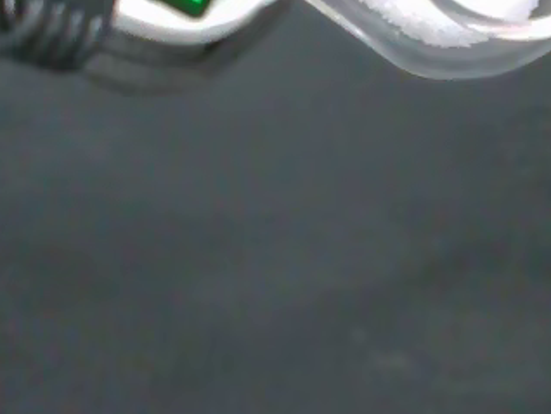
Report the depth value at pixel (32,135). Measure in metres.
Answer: 0.312 m
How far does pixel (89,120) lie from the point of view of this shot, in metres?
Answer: 0.319 m
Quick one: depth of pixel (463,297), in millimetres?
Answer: 315 mm
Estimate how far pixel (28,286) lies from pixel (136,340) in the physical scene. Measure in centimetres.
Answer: 3.3 cm
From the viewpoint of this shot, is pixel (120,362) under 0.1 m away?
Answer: no
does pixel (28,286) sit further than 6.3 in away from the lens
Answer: yes
